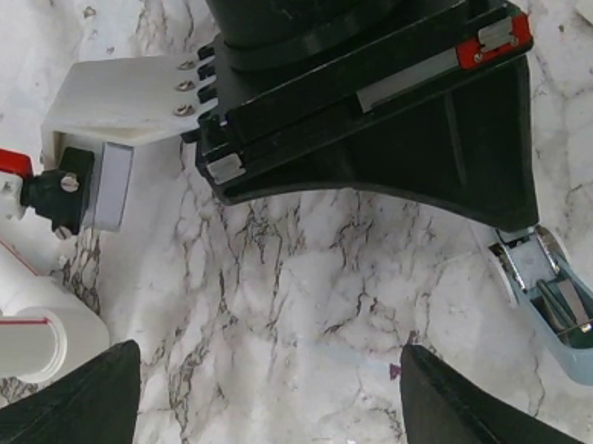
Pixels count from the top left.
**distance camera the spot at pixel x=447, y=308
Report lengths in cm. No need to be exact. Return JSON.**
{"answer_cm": 27}

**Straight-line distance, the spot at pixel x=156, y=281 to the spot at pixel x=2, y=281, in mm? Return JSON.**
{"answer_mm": 76}

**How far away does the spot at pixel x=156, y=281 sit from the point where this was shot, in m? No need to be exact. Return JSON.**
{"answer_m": 0.30}

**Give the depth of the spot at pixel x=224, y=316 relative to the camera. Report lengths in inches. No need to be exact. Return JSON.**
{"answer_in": 11}

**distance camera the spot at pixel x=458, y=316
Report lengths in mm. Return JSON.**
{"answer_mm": 265}

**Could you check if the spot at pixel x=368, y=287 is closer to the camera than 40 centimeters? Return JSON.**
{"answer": true}

